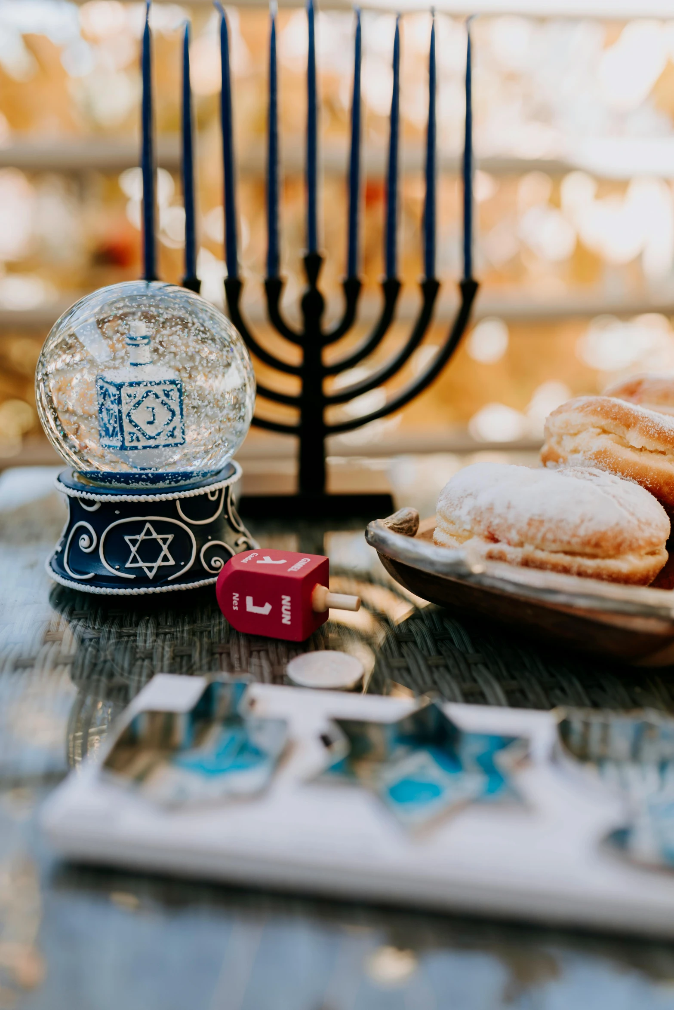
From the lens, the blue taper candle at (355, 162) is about 40 centimetres away.
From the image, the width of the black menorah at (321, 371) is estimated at 10 centimetres.
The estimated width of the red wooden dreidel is 2 centimetres.
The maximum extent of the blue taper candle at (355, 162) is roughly 10 centimetres.
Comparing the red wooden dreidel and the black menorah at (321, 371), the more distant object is the black menorah.
